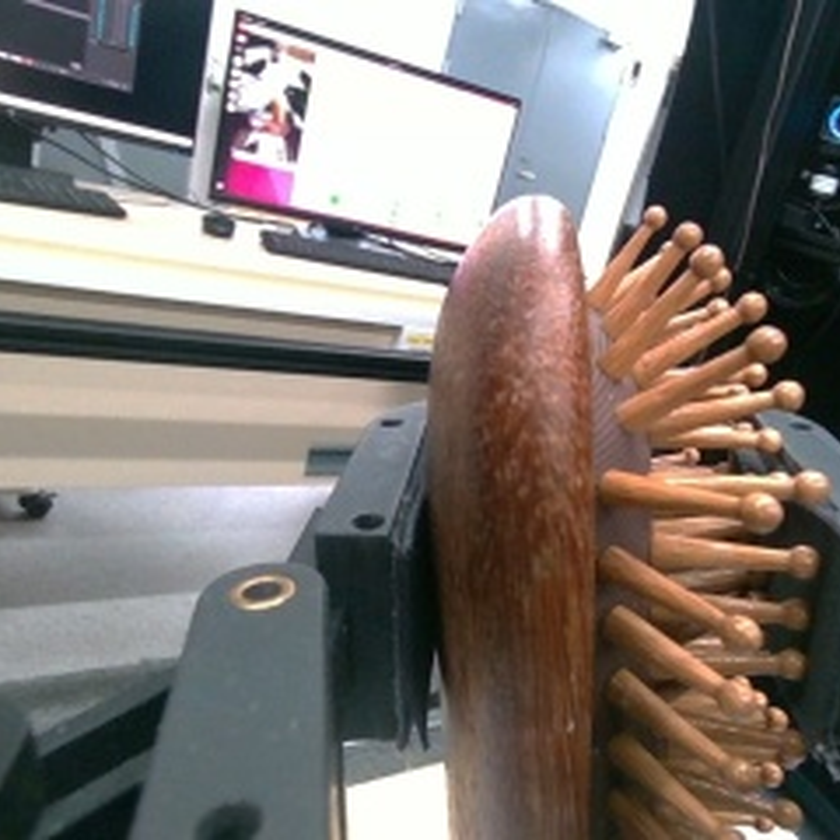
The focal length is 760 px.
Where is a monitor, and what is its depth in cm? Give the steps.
Pixel: (358, 148)
Endpoints: (222, 104), (497, 172)
Apparent span = √((497 - 222)² + (172 - 104)²) = 283 px
Physical span ≈ 59.3 cm
Depth = focal length · physical span / apparent span = 760 · 59.3 / 283 = 159.3 cm
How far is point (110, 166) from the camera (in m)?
1.639
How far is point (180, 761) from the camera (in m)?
0.054
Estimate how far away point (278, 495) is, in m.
2.094
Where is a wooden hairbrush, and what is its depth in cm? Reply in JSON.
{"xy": [558, 663], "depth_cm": 7.5}
